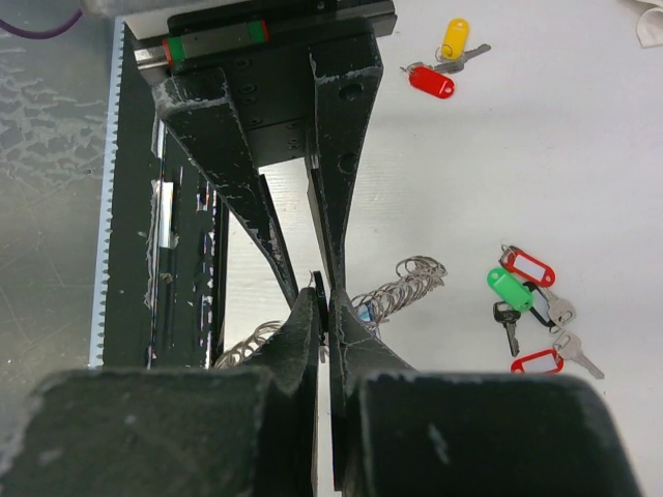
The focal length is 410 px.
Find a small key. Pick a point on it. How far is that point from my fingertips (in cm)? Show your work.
Where the fingertips would meet: at (326, 295), depth ≈ 14.9 cm
Small key: at (560, 310), depth ≈ 37.8 cm
Ahead = object depth - fingertip depth = 37.8 - 14.9 = 22.9 cm
Right of the fingertips ≈ 21.8 cm
Down from the fingertips ≈ 4.0 cm
Total distance = √(ahead² + right² + down²) = √(22.9² + 21.8² + 4.0²) = 31.9 cm
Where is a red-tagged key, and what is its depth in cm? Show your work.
Pixel: (544, 361)
Edges: (515, 360), (563, 360)
Size in the image = 563 - 515 = 48 px
Physical size ≈ 4.3 cm
Distance from the camera = focal length × physical size / size in the image = 410 × 4.3 / 48 = 36.7 cm
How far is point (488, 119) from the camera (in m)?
0.409
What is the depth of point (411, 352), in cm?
38.8
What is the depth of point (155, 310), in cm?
41.1
